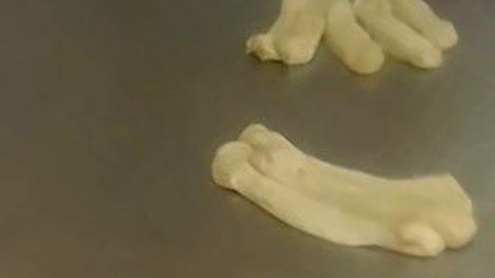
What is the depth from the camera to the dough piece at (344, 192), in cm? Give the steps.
Opposite edges: (211, 161), (476, 233)
Actual span across the line of sight ≈ 21.3 cm
Span in pixels = sqrt((476 - 211)^2 + (233 - 161)^2) = 275 px
Focal length ≈ 800 px
Distance = focal length * actual span / span in pixels = 800 * 21.3 / 275 = 62.0 cm
